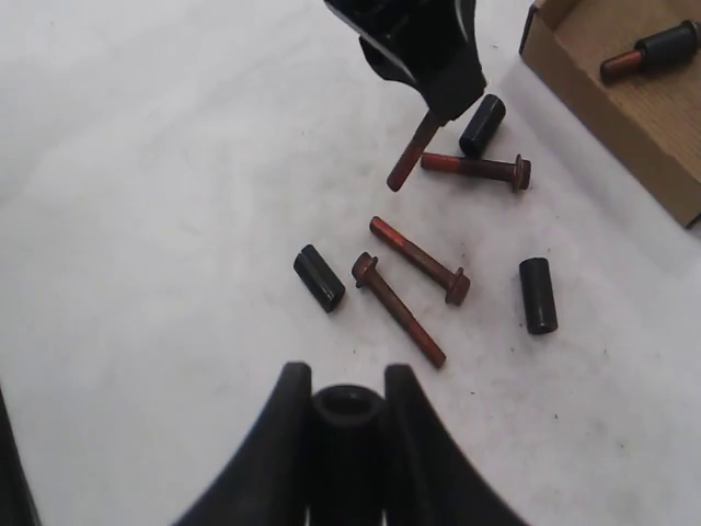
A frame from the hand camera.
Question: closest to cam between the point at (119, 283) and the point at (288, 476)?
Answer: The point at (288, 476), I think.

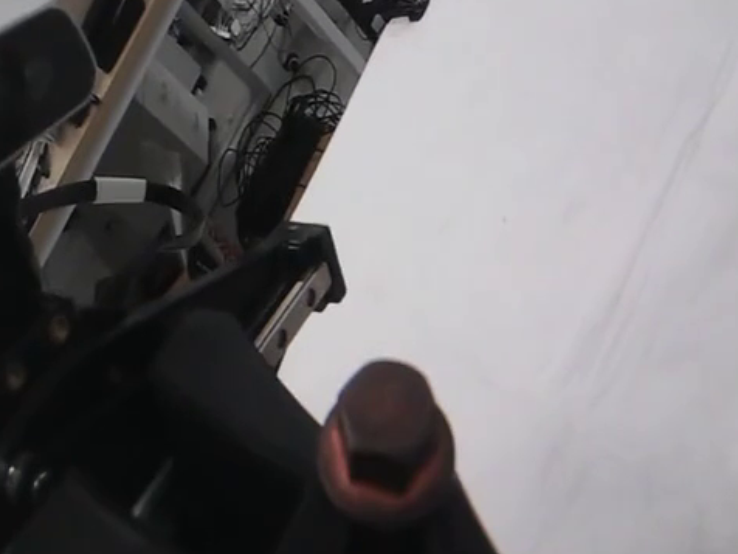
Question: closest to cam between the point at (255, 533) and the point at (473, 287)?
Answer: The point at (255, 533), I think.

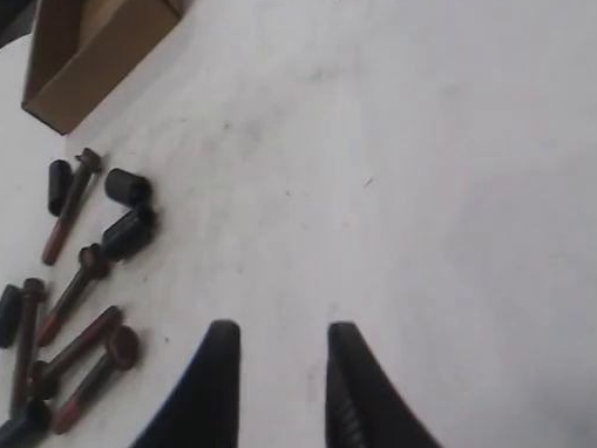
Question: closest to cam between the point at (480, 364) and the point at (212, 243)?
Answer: The point at (480, 364), I think.

